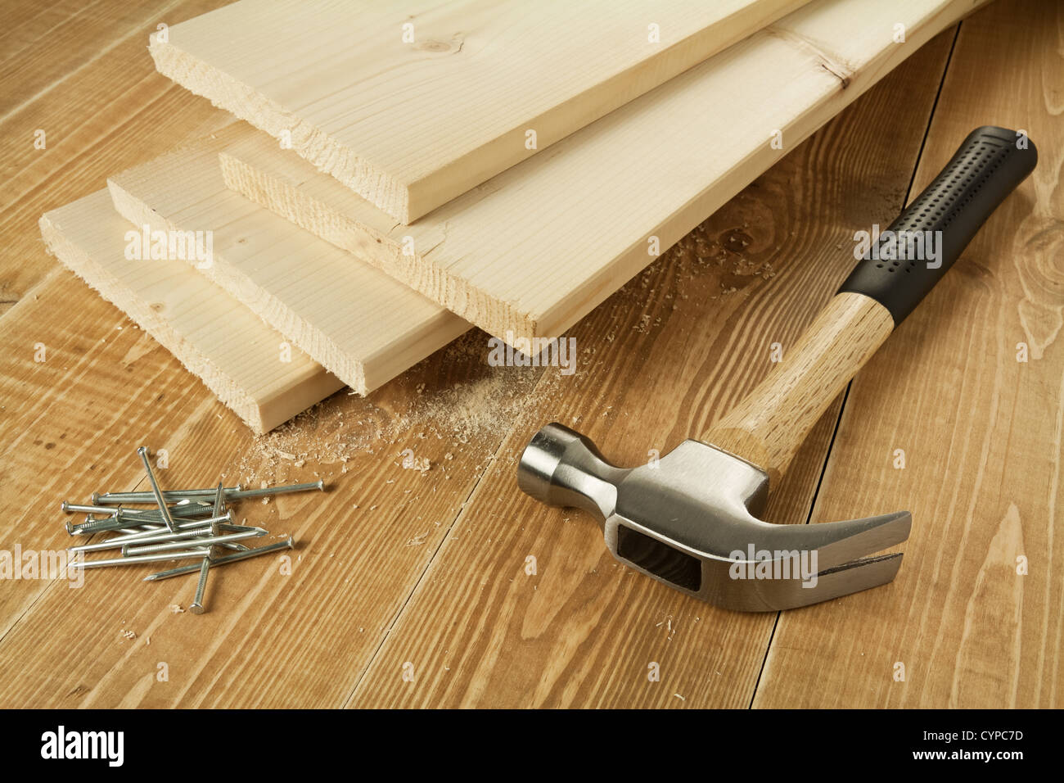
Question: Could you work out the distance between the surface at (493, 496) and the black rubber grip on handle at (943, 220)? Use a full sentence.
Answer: The Euclidean distance from the surface at (493, 496) to the black rubber grip on handle at (943, 220) measures 24.9 cm.

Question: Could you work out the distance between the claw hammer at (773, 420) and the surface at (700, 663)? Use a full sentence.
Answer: The Euclidean distance from the claw hammer at (773, 420) to the surface at (700, 663) measures 10.2 cm.

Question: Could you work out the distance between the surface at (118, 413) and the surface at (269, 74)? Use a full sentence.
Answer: The Euclidean distance from the surface at (118, 413) to the surface at (269, 74) measures 16.3 cm.

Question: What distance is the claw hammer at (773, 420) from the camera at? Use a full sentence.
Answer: The camera depth at the claw hammer at (773, 420) is 57.1 cm.

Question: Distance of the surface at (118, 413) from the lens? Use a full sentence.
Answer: The surface at (118, 413) is at a depth of 62.7 cm.

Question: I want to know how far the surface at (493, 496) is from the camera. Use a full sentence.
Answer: From where the picture was taken, the surface at (493, 496) is about 59.9 cm away.

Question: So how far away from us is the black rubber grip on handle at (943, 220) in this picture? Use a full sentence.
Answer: From the look of it, the black rubber grip on handle at (943, 220) is 66.0 cm from the camera.

